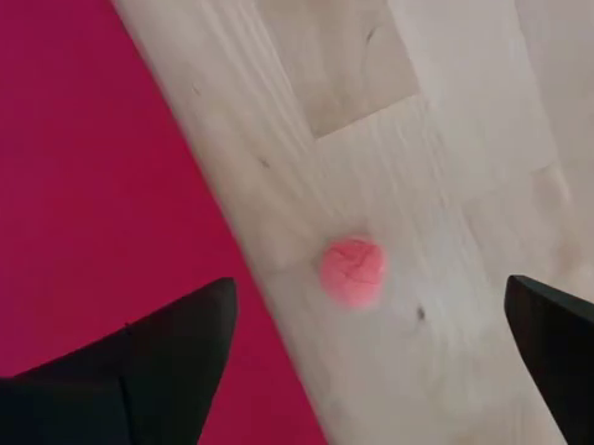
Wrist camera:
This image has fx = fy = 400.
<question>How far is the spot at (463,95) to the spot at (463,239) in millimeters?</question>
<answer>61 millimetres</answer>
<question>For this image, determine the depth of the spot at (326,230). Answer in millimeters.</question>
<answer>172 millimetres</answer>
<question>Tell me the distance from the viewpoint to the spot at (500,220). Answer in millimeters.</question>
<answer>170 millimetres</answer>
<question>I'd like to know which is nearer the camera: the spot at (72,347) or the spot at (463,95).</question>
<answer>the spot at (463,95)</answer>
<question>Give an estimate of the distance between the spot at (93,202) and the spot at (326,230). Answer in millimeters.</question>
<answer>95 millimetres</answer>
